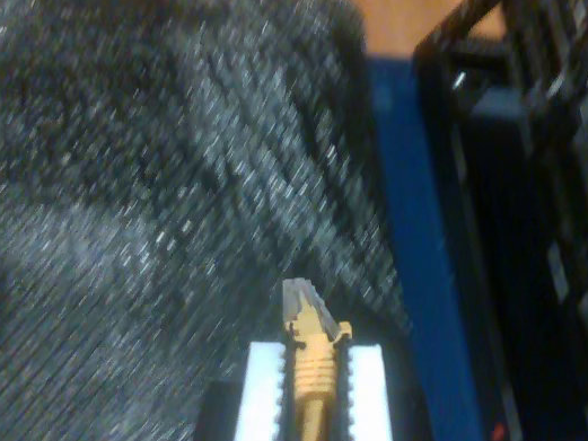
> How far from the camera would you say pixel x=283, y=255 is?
50.6 cm
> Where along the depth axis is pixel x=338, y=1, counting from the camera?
57.5 cm
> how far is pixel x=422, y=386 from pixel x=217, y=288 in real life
19.9 cm
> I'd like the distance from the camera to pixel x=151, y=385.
45.0 cm
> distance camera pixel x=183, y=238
48.1 cm
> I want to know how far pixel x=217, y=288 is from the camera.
48.2 cm
